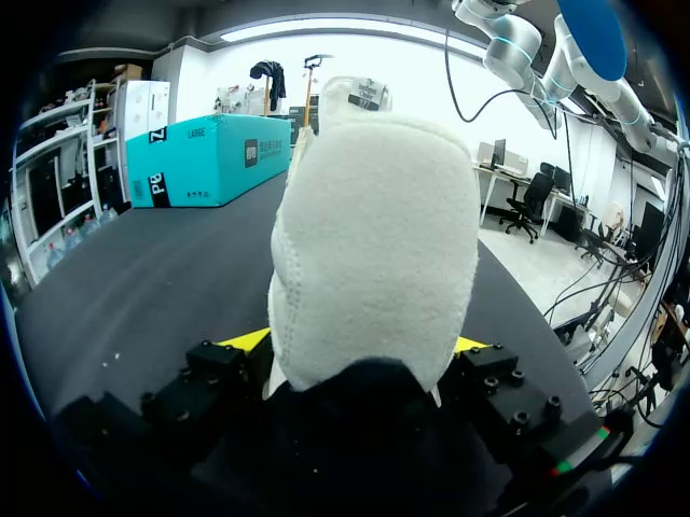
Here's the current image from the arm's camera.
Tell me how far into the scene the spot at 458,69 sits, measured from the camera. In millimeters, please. 2182mm
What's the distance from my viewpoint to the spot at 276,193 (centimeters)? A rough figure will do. 41cm
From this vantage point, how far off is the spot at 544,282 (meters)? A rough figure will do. 1.57m
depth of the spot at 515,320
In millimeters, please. 153mm
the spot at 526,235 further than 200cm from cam yep
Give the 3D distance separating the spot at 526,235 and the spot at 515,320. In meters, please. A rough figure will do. 3.46m
